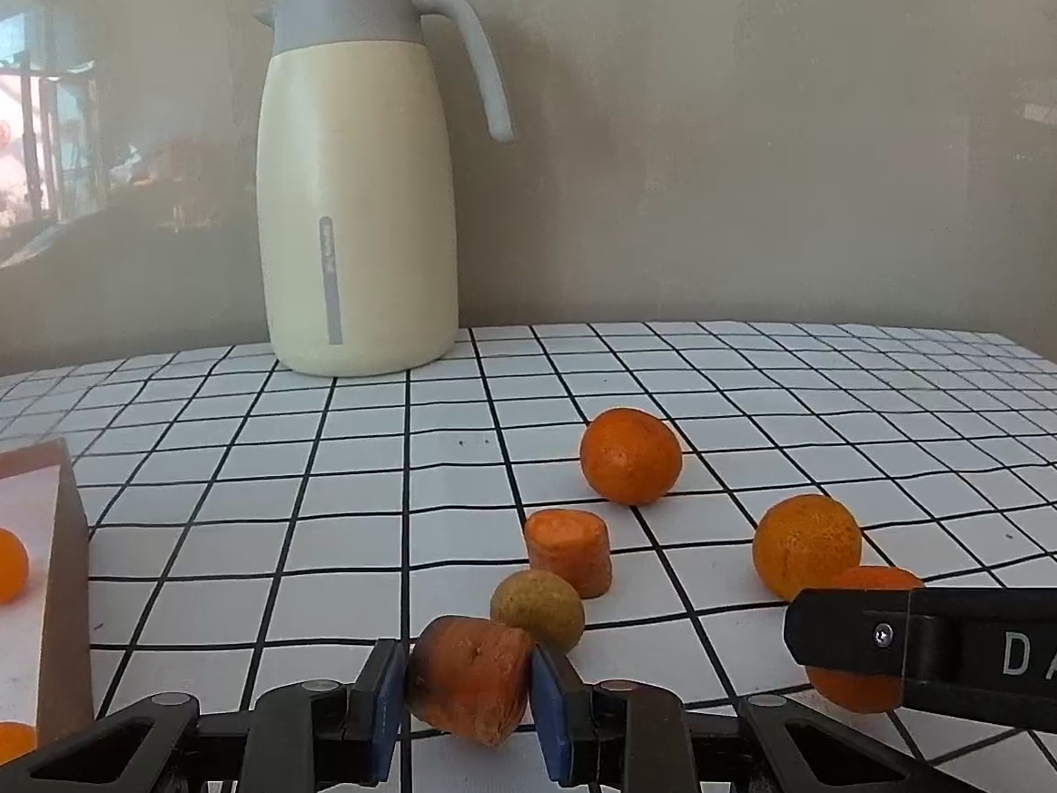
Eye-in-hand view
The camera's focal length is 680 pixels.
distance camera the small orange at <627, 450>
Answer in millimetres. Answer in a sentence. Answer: That's 261 mm.
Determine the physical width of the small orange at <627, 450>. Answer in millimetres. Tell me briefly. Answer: About 42 mm, judging by the image.
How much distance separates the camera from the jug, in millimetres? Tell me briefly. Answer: Looks like 370 mm.
